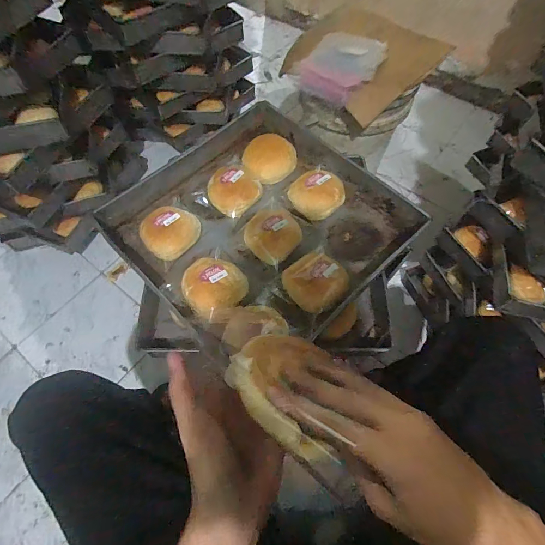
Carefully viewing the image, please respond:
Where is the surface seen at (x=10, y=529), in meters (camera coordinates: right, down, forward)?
(-0.555, 0.544, 0.700)

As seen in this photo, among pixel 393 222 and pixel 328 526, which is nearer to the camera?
pixel 328 526

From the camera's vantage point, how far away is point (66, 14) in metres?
0.79

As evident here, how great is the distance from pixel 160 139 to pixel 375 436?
1.16 meters

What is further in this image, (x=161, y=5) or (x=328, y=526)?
(x=161, y=5)

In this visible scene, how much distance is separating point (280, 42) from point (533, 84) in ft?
3.35

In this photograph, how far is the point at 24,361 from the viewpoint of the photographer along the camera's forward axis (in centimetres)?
87.2

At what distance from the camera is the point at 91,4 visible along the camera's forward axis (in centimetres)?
80.3

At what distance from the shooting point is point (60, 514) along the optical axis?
376 mm

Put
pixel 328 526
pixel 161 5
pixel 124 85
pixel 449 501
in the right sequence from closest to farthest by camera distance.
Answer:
1. pixel 449 501
2. pixel 328 526
3. pixel 161 5
4. pixel 124 85

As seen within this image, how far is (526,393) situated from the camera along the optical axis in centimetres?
42.9

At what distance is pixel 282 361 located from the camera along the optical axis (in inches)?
10.42

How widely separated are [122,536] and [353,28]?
1154 mm

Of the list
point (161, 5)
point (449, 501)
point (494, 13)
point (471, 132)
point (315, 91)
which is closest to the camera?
point (449, 501)

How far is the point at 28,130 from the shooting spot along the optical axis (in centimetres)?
75.3

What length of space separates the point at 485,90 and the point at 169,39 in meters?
1.15

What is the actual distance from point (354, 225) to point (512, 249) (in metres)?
0.32

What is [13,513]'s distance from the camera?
713 mm

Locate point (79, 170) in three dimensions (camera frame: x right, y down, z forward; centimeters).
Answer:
(-51.0, -26.9, 87.5)

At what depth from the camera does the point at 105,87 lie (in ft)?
3.06

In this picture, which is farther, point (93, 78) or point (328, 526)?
point (93, 78)

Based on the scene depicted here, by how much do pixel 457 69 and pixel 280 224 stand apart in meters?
1.21

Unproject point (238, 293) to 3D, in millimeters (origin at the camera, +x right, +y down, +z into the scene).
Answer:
(-53, 33, 515)
